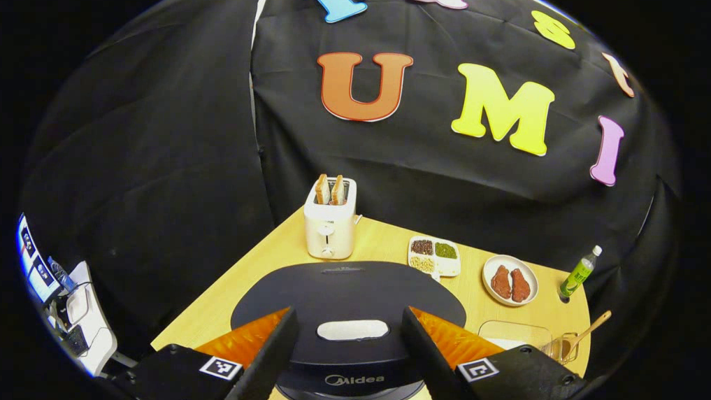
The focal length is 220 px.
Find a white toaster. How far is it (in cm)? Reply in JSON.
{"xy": [330, 224], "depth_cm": 47.1}
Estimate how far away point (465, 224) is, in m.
0.710
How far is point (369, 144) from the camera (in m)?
0.697
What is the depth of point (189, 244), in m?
0.707
